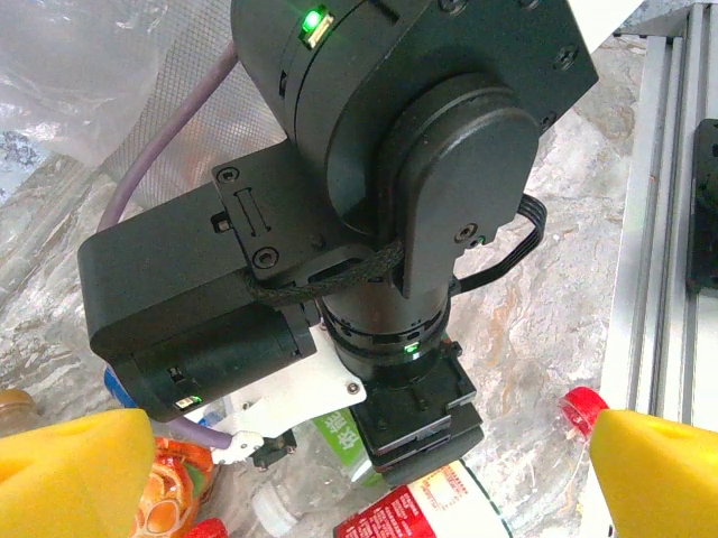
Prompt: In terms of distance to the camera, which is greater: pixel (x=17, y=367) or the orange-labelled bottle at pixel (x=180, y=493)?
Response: Ranking pixel (x=17, y=367) and the orange-labelled bottle at pixel (x=180, y=493) by depth, the farther comes out as pixel (x=17, y=367).

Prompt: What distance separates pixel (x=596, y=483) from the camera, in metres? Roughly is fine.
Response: The depth of pixel (x=596, y=483) is 0.30m.

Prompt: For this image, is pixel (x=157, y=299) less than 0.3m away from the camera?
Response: yes

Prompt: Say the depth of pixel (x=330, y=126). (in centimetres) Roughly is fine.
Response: The estimated depth of pixel (x=330, y=126) from the camera is 9cm.

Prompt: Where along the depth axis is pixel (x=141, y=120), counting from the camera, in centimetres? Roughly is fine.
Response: Relative to the camera, pixel (x=141, y=120) sits at a depth of 29cm.

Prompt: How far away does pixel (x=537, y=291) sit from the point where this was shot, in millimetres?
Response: The distance from the camera to pixel (x=537, y=291) is 378mm.

